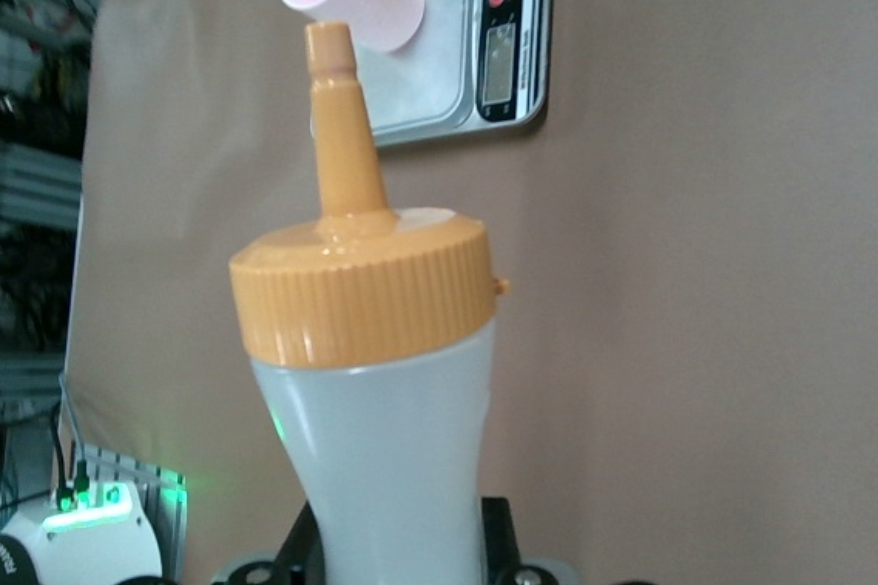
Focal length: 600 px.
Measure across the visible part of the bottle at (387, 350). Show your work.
Physical size ≈ 4.1 cm
Opposite edges: (258, 382), (492, 325)
Size in the image = √((492 − 258)² + (382 − 325)²) = 241 px
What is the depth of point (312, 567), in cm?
13.0
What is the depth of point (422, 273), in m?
0.09
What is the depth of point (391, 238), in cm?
9.4
